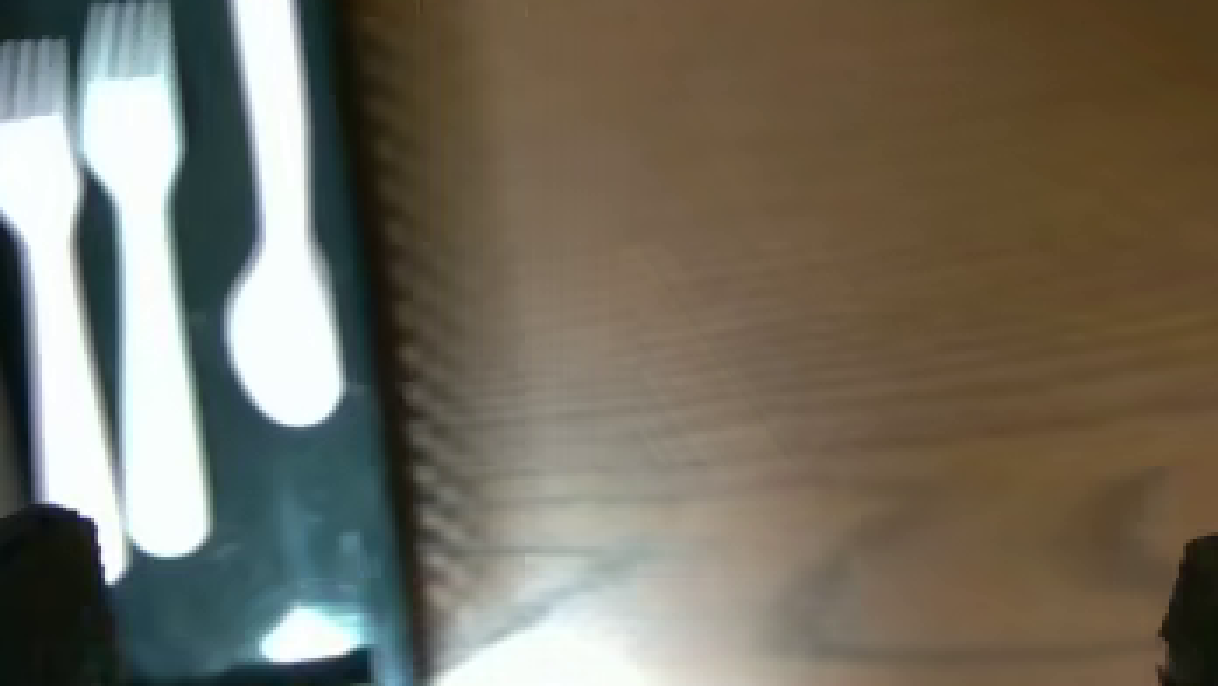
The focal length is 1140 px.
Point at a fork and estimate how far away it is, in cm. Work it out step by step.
Location: (127, 127)
Edges: (121, 3), (163, 555)
Size in the image = sqrt((163 - 121)^2 + (555 - 3)^2) = 554 px
True size: about 16.0 cm
Depth = focal length * true size / size in the image = 1140 * 16.0 / 554 = 32.9 cm
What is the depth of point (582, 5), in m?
0.335
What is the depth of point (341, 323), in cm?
31.7
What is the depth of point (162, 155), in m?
0.324
